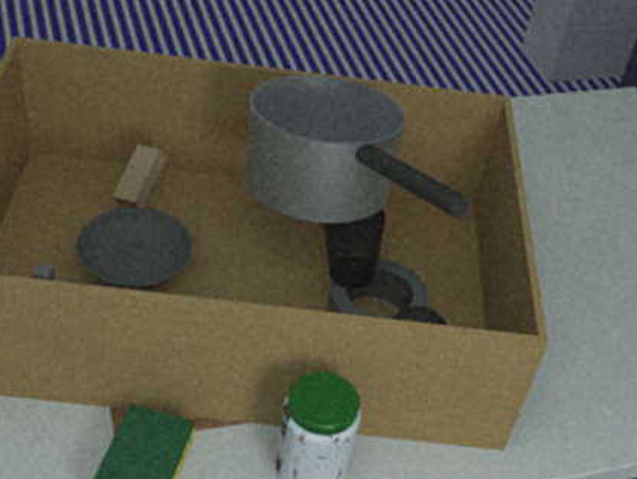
I'd like to know which is nearer the camera: the spot at <396, 197> or the sponge near <142, 462>. Tell me briefly.
The closer one is the sponge near <142, 462>.
Using depth, how far is the spot at <261, 208> from the box near <139, 177>? Tell me briefly.
That's roughly 0.16 m.
How much is the distance from the cup near <354, 249> to the sponge near <142, 462>? Tell me briefly.
Approximately 0.32 m.
Measure the straight-line distance from the bowl near <134, 247> to the spot at <396, 197>. Tell me briefly.
Around 0.35 m.
Find the distance between the cup near <354, 249> and the camera. Tell me briefly.
Roughly 1.08 m from the viewpoint.
From where the camera is, is the spot at <512, 215> the more distant one compared to the spot at <165, 165>?
No
